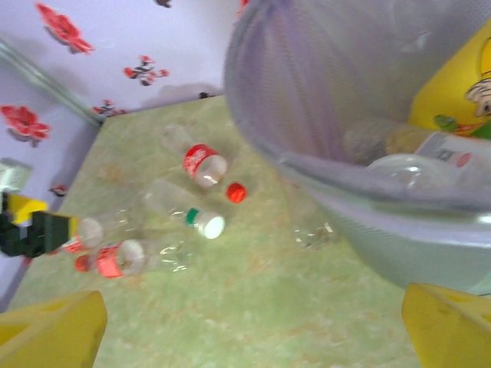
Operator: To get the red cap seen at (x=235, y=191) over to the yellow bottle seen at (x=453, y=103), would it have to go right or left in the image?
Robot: Right.
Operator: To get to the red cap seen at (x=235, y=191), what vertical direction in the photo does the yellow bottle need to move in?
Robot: Down.
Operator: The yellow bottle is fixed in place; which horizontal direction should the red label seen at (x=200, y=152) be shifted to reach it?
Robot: Right.
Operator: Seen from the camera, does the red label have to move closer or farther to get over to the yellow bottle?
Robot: Closer.
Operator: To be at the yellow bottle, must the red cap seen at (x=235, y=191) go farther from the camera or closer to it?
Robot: Closer.
